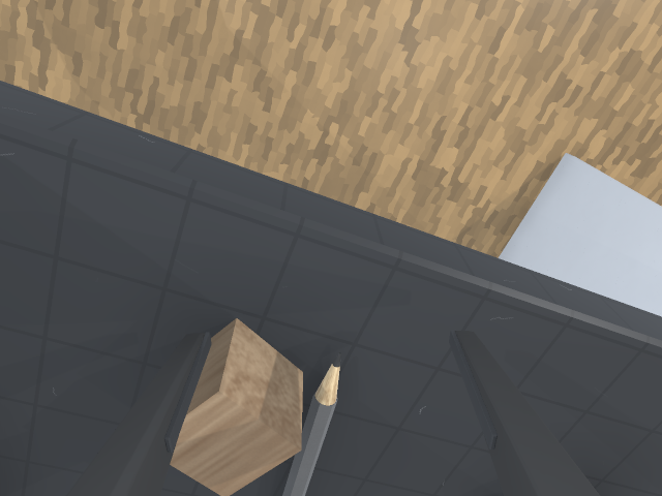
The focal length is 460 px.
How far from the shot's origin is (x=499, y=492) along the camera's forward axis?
217 mm

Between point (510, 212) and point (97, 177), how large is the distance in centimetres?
79.0

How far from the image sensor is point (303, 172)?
0.773 meters

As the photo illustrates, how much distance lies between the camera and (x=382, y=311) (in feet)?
0.541

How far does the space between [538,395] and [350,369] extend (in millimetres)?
80

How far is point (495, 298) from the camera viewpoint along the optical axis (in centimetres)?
16.4

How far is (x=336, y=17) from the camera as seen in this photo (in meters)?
0.665

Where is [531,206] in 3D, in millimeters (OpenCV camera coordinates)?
(358, -75, 818)

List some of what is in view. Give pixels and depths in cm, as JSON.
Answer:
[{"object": "cube", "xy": [240, 412], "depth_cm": 13.7}, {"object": "pencil", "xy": [313, 432], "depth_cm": 18.0}]

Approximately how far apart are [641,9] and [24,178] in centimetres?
83.8

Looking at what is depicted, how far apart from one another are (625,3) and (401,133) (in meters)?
0.367

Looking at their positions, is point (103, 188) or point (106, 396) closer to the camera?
point (103, 188)

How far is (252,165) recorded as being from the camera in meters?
0.765

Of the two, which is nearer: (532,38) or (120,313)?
(120,313)

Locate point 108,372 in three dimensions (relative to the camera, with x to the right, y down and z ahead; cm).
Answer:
(-8.5, 4.7, 17.4)

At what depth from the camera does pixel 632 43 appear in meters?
0.696

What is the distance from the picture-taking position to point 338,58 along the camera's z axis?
27.21 inches
